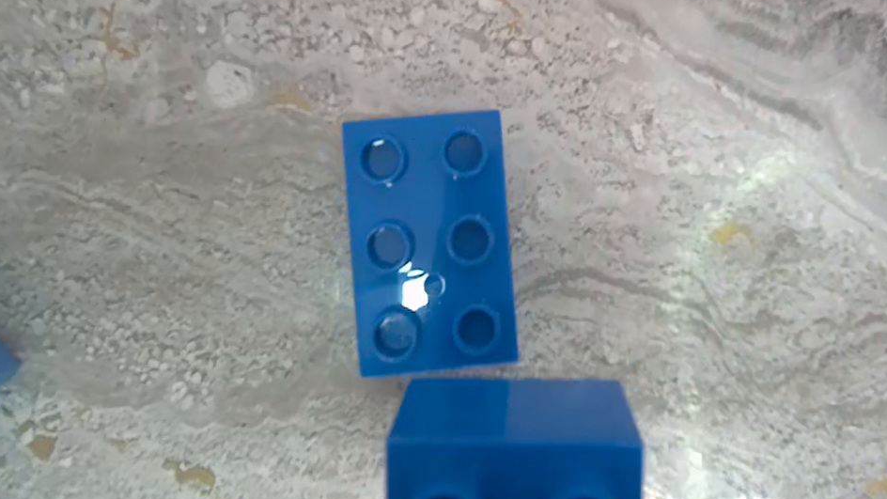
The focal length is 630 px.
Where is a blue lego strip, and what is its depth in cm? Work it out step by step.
Position in the image: (423, 167)
Opposite edges: (352, 250), (508, 238)
Size in the image = √((508 - 352)² + (250 - 238)²) = 156 px
Actual size ≈ 3.0 cm
Depth = focal length × actual size / size in the image = 630 × 3.0 / 156 = 12.1 cm
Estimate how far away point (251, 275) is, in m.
0.143
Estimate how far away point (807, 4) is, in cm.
15.0
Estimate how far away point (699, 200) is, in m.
0.148
